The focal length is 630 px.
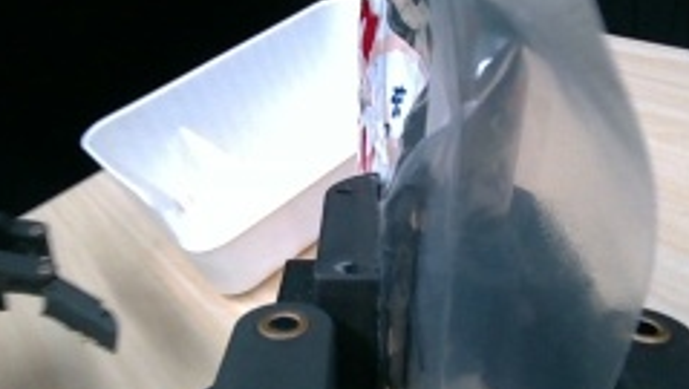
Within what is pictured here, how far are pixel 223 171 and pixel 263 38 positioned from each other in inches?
4.33

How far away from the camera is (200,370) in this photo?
0.36 m

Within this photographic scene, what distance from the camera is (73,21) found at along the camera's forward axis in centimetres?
106.2

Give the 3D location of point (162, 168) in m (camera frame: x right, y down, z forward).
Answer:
(-0.137, -0.020, 0.477)

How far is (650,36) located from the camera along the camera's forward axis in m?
1.38

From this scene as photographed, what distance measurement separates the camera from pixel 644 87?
0.44 metres

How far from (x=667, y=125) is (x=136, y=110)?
36.5cm

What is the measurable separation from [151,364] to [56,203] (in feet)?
0.80

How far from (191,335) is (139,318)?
0.05 meters

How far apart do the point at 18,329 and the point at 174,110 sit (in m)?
0.18

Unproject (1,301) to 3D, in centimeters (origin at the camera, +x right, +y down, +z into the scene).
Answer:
(-17.2, 5.3, 32.0)

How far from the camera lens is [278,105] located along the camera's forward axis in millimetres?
518

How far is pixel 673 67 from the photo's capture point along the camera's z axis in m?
0.44

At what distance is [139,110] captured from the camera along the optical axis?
1.502 ft

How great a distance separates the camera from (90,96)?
3.672 ft

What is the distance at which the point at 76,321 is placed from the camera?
0.961ft

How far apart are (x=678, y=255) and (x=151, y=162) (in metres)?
0.35

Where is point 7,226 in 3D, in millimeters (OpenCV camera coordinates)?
(-161, 15, 303)
